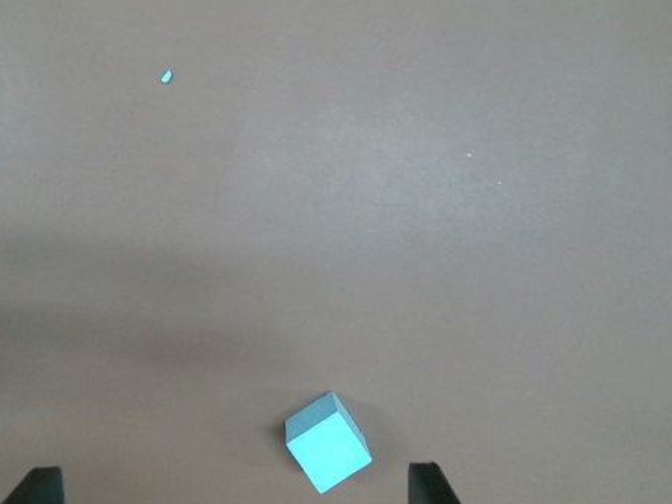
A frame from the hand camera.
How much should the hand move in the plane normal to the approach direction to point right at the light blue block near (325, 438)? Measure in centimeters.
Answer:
5.9 centimeters to the right / 14.7 centimeters down
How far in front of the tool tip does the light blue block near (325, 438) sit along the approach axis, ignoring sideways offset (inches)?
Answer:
14.0 inches
